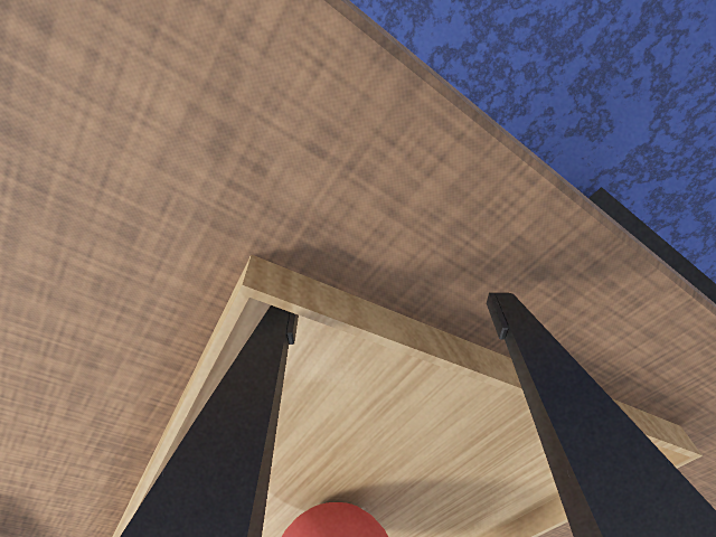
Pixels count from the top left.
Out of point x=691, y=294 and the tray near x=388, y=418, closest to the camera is point x=691, y=294.
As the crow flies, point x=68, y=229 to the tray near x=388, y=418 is 138 millimetres.
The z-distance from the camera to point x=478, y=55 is 763 millimetres.
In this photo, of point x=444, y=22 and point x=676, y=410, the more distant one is point x=444, y=22.
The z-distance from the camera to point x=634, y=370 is 166 millimetres.
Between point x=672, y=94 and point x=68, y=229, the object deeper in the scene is point x=672, y=94.
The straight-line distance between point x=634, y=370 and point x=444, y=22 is 749 millimetres.
